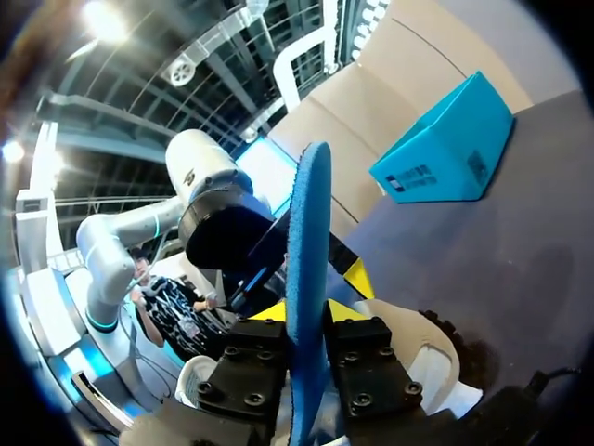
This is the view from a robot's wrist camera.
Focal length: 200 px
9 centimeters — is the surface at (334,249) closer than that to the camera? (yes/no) No
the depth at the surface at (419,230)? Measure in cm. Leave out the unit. 34.0
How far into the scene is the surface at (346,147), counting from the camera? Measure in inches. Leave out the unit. 72.8
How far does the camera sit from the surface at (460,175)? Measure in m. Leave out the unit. 0.231
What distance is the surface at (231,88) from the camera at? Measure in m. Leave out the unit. 3.996
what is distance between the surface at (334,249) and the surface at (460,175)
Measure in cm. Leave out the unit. 24.9
